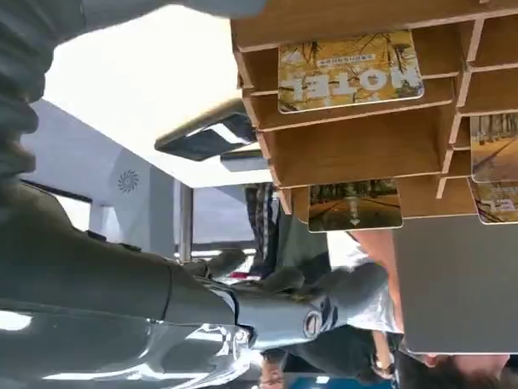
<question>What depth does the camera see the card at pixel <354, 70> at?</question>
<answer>14.6 cm</answer>
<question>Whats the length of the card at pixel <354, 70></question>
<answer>5.5 cm</answer>
